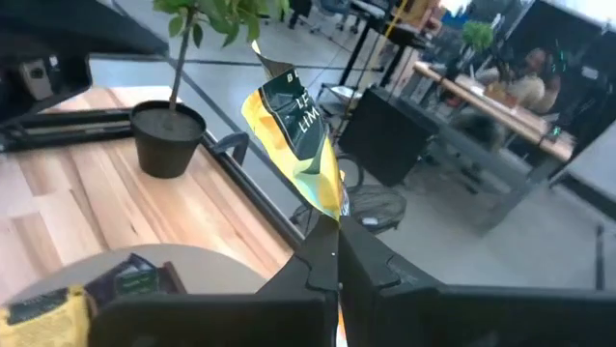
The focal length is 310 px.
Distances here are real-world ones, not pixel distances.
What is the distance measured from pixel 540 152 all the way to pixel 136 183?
2.652 m

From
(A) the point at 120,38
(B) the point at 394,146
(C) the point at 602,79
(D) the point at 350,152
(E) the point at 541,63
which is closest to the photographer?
(A) the point at 120,38

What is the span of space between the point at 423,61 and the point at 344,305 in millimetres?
3021

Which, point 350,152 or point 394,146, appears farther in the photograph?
point 350,152

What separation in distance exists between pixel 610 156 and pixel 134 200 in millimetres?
4853

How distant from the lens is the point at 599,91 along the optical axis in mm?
3205

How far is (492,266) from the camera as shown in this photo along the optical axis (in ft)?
7.395

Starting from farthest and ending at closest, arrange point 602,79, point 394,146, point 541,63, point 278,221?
point 602,79 > point 541,63 > point 394,146 > point 278,221

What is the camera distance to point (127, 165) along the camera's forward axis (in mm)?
542

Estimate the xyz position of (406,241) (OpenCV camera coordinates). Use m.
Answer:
(0.653, 0.451, 2.085)

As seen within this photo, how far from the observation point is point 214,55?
332.5 cm

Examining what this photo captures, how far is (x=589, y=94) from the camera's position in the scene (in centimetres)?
309.9

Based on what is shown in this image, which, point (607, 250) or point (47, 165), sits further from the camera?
point (607, 250)

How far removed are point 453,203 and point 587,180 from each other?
233.2 cm

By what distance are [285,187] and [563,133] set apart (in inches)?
87.20

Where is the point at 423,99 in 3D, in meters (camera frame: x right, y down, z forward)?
(1.113, -0.717, 3.028)

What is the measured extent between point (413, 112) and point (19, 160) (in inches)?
91.63

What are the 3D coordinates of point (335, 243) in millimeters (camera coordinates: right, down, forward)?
(7, 18, 82)

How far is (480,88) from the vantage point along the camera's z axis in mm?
2639

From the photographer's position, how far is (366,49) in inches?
143.14

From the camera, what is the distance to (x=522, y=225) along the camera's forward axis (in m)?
2.937

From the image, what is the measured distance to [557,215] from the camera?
3452 millimetres
